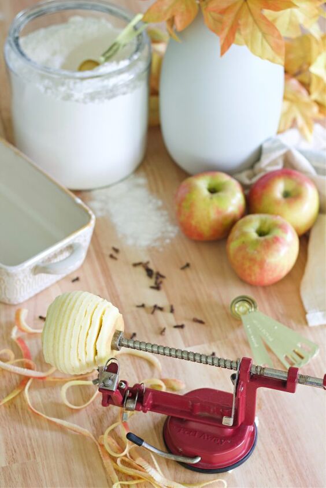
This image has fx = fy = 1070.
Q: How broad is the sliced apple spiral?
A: 2.9 inches.
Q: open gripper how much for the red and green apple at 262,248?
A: 3.0 inches.
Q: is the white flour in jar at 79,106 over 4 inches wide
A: Yes.
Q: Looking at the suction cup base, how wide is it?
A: 3.4 inches.
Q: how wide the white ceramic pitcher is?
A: 7.0 inches.
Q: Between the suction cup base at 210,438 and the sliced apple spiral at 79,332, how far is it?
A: 6.5 inches.
